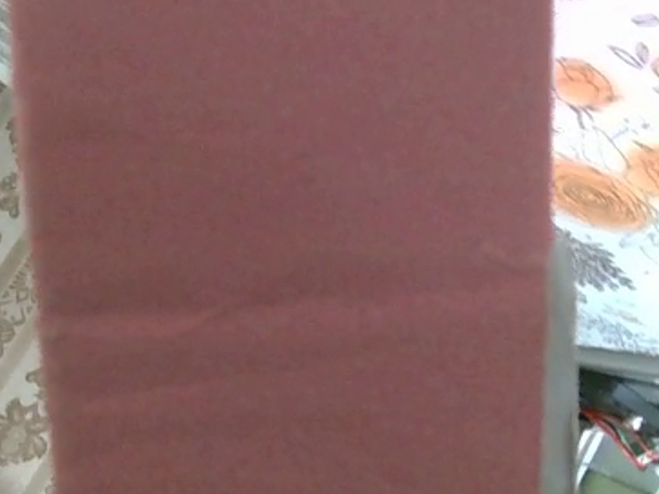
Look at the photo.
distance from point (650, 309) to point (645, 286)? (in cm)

roughly 2.6 centimetres

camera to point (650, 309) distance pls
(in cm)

Close to 28.0 centimetres.

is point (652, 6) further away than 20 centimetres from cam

No.

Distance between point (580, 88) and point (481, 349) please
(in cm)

I get 14.0 centimetres.

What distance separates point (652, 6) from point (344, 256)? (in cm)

Somewhere around 11.6 centimetres.

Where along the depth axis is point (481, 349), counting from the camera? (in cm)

It's 5.1 centimetres away.

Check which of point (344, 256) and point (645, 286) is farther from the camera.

Farther: point (645, 286)

